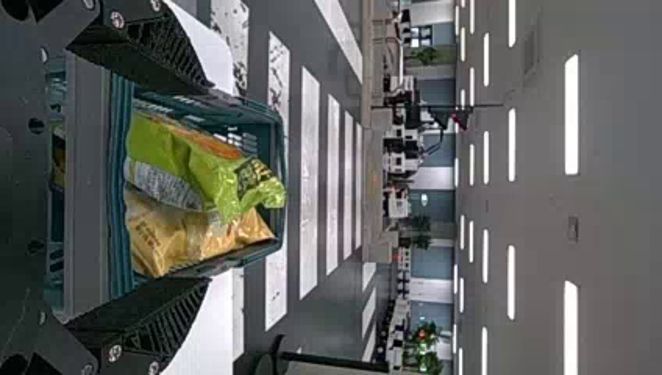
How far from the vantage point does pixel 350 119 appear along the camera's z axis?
5.433m

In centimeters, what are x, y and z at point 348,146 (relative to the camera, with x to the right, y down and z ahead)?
(27.6, -62.0, 527.6)

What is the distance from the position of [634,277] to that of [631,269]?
67 millimetres

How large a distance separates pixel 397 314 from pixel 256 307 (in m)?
9.888

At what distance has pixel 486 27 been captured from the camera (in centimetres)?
803.4

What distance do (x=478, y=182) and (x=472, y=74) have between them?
319.5 cm

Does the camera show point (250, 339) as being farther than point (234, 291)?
Yes

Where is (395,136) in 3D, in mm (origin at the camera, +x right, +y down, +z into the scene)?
(1709, -1305, 8976)

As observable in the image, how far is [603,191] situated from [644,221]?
59.0 centimetres

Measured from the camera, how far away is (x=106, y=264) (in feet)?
0.759

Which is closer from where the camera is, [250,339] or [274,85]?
[250,339]

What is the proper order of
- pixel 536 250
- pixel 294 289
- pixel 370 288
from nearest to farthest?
pixel 294 289, pixel 536 250, pixel 370 288

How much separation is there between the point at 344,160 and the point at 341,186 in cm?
41.3

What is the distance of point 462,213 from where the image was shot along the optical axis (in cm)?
1209.5

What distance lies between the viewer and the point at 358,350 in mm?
6253

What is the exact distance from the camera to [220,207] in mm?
259

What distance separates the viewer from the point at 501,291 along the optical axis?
6502mm

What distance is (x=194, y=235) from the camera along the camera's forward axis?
0.331 metres

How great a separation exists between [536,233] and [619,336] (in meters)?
2.099

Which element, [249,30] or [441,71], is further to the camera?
[441,71]

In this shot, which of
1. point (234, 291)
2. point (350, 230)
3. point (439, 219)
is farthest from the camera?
point (439, 219)

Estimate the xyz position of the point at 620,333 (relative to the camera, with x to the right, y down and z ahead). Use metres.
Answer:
(2.350, 1.200, 2.727)

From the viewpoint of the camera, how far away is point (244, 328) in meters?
2.212
